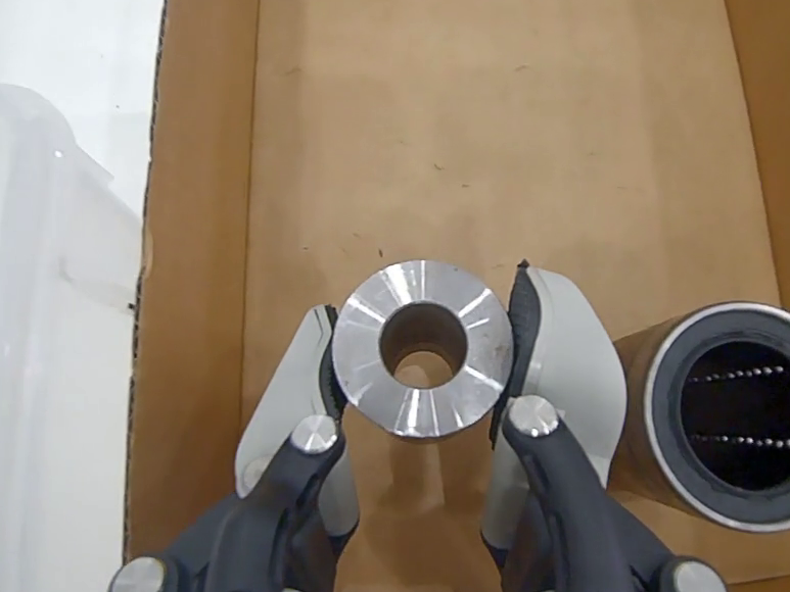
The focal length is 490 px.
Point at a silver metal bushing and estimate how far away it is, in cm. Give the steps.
Pixel: (473, 349)
Opposite edges: (374, 422), (472, 275)
Apparent size = √((472 - 374)² + (422 - 275)²) = 177 px
Real size ≈ 3.9 cm
Distance from the camera = focal length · real size / apparent size = 490 · 3.9 / 177 = 10.8 cm
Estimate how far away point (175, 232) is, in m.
0.13
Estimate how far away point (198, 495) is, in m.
0.14
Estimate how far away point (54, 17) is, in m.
0.20
